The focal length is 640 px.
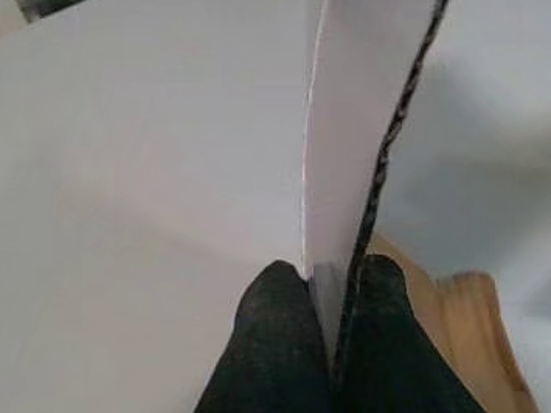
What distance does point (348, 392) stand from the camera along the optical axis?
6.7 centimetres

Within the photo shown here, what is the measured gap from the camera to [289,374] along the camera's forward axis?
0.214 feet

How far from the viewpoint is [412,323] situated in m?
0.07

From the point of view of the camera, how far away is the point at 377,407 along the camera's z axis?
2.49 inches

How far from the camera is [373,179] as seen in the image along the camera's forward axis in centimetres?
6.4

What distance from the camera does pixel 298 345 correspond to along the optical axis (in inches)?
2.74

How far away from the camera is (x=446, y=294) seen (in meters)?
0.18

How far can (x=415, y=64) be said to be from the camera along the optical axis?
0.06 m

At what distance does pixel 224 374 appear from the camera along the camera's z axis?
0.07 m
